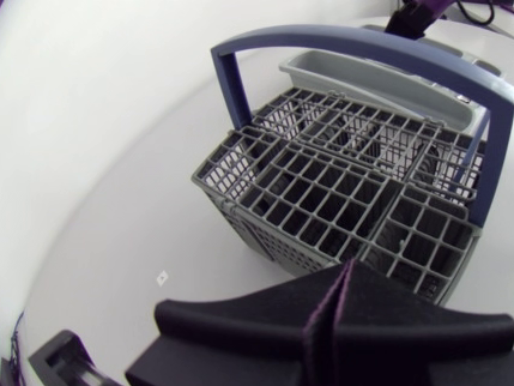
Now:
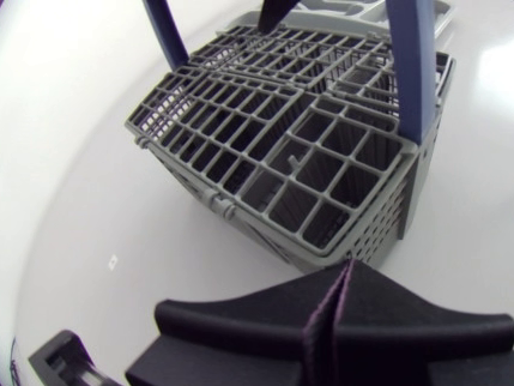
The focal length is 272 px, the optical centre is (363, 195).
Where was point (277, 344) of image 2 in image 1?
on the gripper
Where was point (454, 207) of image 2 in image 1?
[490, 276]
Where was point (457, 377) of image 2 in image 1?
on the gripper
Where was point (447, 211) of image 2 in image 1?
[484, 278]
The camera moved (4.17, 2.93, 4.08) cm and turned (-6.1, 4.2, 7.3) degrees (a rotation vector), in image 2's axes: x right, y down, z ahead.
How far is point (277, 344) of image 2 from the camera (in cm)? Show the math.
Match in image 1: it moves with the camera, so can't triangulate
Depth by eye ≈ 3.6 cm
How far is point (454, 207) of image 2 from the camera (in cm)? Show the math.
Match in image 1: (490, 276)
Lens distortion: too large to triangulate
Depth by eye ≈ 23.2 cm
